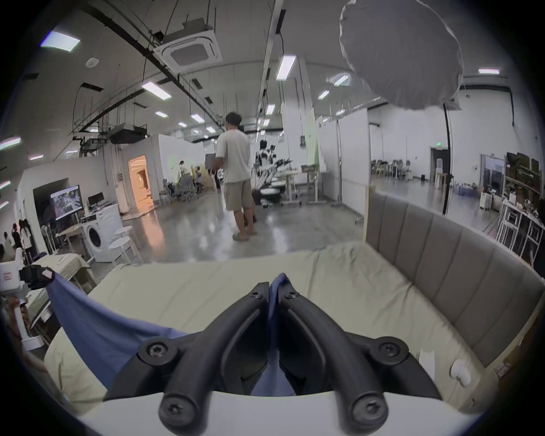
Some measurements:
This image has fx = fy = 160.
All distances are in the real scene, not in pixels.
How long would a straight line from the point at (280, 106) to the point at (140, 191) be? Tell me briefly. Somewhere around 6.95 m.
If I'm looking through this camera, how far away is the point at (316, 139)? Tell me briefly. 3.28 m, roughly.
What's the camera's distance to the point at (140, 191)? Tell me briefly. 5.49 m from the camera.
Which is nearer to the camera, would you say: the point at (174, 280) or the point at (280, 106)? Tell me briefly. The point at (174, 280).
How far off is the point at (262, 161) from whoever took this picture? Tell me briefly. About 3.69 m.
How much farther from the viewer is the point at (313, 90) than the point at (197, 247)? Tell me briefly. 2.63 m, approximately.
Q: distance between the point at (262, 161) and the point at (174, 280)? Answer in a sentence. They're about 3.39 m apart.
